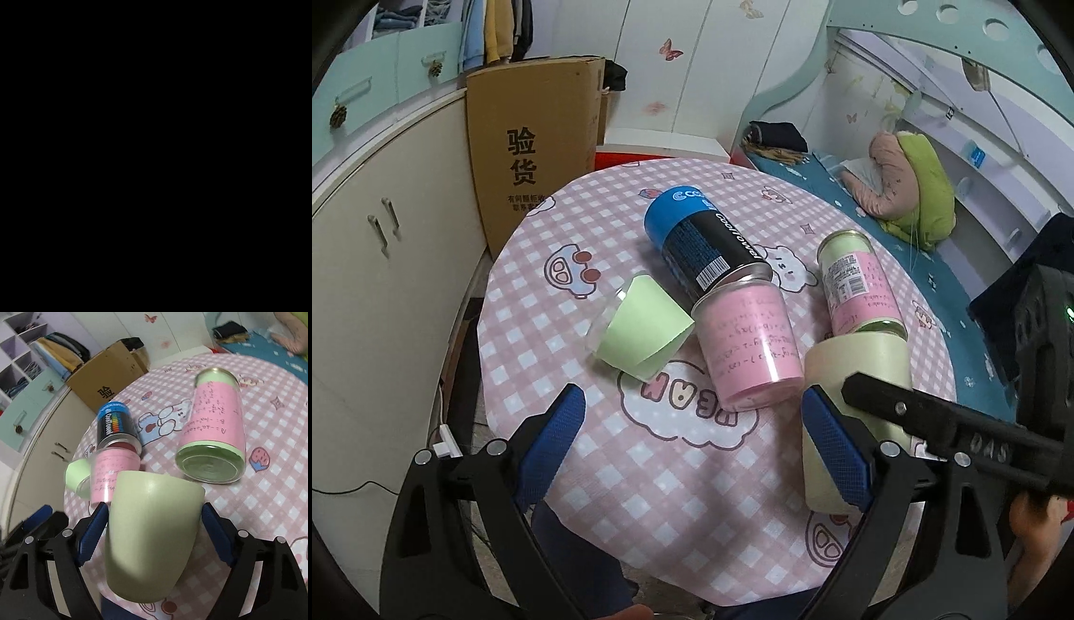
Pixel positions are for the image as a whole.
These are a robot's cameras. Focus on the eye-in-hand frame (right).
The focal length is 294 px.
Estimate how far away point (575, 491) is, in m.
0.13
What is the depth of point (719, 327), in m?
0.17
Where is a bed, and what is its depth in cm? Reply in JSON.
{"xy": [879, 230], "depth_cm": 119.1}
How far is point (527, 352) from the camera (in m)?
0.18
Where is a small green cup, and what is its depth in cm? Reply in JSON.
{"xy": [641, 330], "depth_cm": 15.4}
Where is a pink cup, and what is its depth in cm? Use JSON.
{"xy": [748, 343], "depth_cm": 16.3}
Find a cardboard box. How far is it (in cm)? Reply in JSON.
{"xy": [531, 139], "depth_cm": 72.2}
